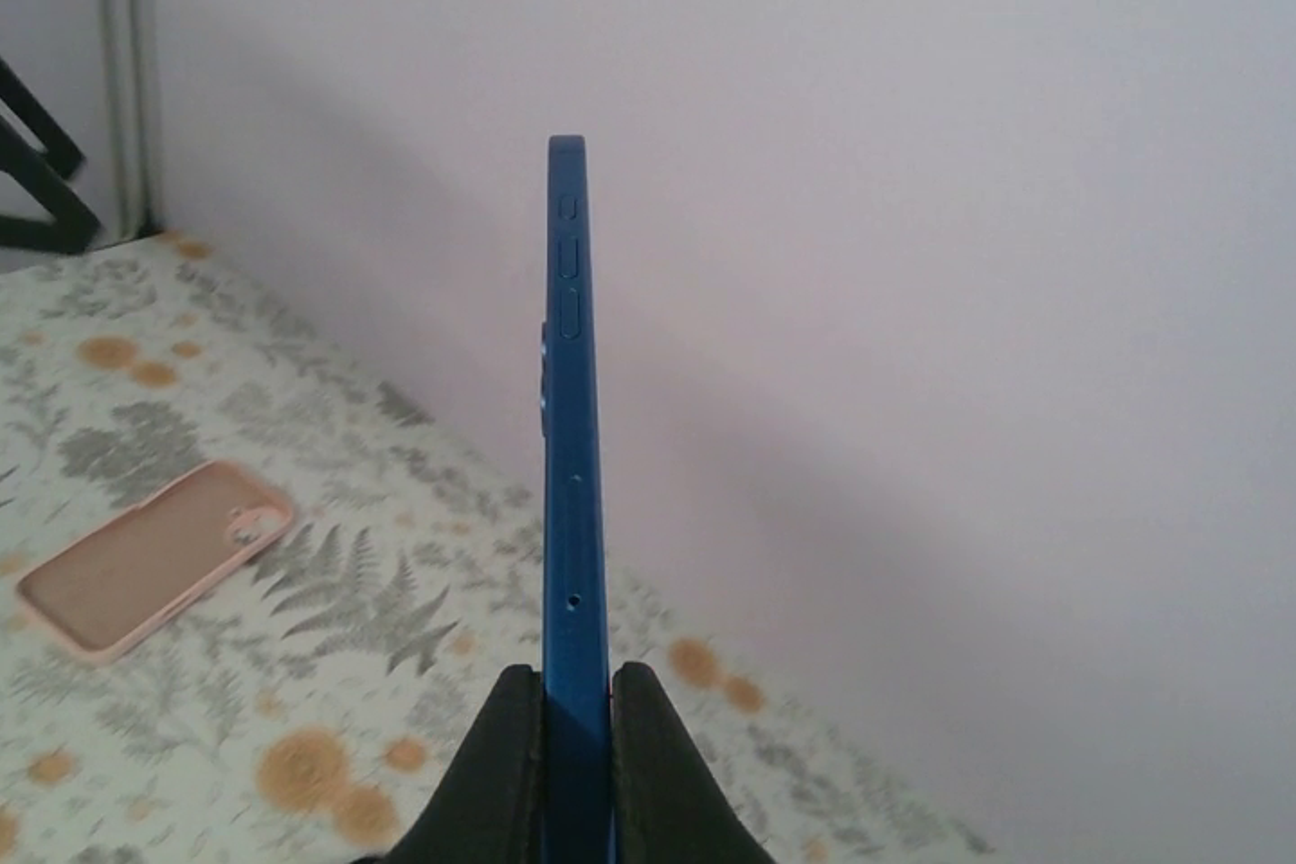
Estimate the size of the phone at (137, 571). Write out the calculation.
Real size ≈ 15.3 cm
Opposite edges: (50, 630), (268, 484)
Apparent size = √((268 − 50)² + (630 − 484)²) = 262 px
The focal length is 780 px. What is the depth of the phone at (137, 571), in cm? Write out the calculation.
Distance = focal length × real size ÷ apparent size = 780 × 15.3 ÷ 262 = 45.5 cm
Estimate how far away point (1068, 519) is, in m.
0.396
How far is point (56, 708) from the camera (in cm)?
40.0
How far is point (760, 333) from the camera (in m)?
0.450
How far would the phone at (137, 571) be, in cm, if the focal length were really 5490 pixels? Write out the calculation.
Distance = focal length × real size ÷ apparent size = 5490 × 15.3 ÷ 262 = 320.6 cm
